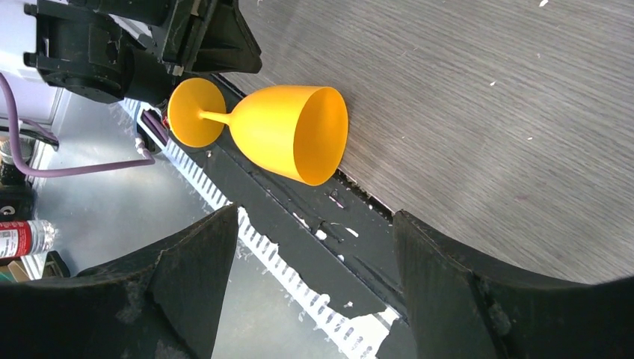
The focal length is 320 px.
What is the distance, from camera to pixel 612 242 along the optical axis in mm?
208

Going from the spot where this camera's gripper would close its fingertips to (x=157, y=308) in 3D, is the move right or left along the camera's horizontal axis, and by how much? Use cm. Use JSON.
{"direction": "left", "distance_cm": 3.6}

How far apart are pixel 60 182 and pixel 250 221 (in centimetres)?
47.6

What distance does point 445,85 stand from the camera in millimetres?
263

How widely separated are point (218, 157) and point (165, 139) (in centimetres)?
11.5

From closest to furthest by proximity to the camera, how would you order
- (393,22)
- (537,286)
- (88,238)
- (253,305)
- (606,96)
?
(537,286) → (606,96) → (393,22) → (253,305) → (88,238)

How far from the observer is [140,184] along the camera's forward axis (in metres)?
0.472

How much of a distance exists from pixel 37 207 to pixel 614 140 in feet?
2.912

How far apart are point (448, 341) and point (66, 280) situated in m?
0.093

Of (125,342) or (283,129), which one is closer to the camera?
(125,342)

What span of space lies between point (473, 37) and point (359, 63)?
9.7cm

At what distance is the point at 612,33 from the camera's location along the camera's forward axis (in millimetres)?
210

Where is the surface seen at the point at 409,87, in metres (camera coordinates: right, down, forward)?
(0.078, -0.080, 0.278)

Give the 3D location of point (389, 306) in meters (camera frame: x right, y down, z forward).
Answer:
(0.061, 0.109, 0.280)

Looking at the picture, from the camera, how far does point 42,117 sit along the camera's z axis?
62.3 centimetres

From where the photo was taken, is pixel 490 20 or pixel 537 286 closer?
pixel 537 286

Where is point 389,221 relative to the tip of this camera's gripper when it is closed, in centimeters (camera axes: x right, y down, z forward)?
(6.5, 1.9, 13.4)

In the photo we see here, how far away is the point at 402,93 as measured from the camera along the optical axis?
0.281 metres

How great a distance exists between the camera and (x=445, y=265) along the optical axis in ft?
0.287

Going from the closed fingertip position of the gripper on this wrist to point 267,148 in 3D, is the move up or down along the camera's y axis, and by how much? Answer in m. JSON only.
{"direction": "up", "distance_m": 0.042}

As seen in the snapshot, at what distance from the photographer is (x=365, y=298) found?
29.0cm

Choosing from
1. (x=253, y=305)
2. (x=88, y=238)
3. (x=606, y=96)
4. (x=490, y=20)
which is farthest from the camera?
(x=88, y=238)

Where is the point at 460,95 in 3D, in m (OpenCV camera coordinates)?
(0.113, -0.068, 0.257)

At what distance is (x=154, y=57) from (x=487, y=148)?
391 mm

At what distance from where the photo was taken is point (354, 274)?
0.297 meters

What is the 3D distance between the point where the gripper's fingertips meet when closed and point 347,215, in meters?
0.158

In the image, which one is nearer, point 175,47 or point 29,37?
point 175,47
